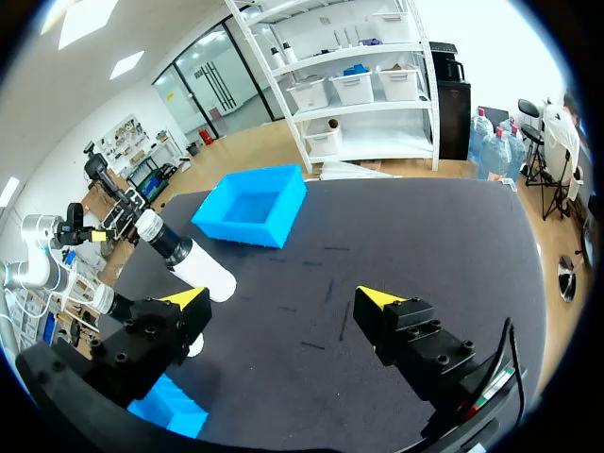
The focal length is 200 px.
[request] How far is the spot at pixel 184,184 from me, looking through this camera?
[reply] 304.1 cm.
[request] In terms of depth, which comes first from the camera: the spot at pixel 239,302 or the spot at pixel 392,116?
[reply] The spot at pixel 239,302.
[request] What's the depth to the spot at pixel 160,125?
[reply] 361.9 cm.
